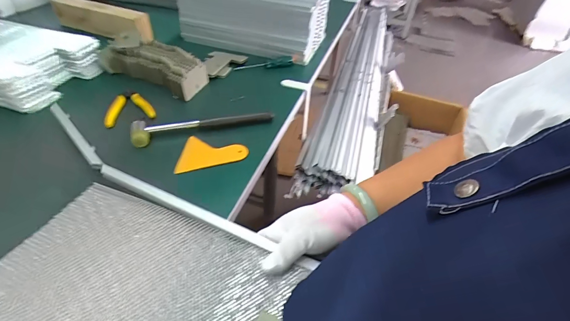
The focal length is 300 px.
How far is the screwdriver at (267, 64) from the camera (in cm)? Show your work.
Edges: (233, 70), (293, 58)
Physical size across the line of sight ≈ 14.1 cm
Size in pixels = √((293 − 233)² + (70 − 58)²) = 61 px
Depth = focal length × physical size ÷ size in pixels = 300 × 14.1 ÷ 61 = 69.3 cm
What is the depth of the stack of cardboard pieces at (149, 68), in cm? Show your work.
Edges: (106, 46), (207, 84)
Physical size across the line of sight ≈ 22.3 cm
Size in pixels = √((207 − 106)² + (84 − 46)²) = 108 px
Depth = focal length × physical size ÷ size in pixels = 300 × 22.3 ÷ 108 = 61.9 cm
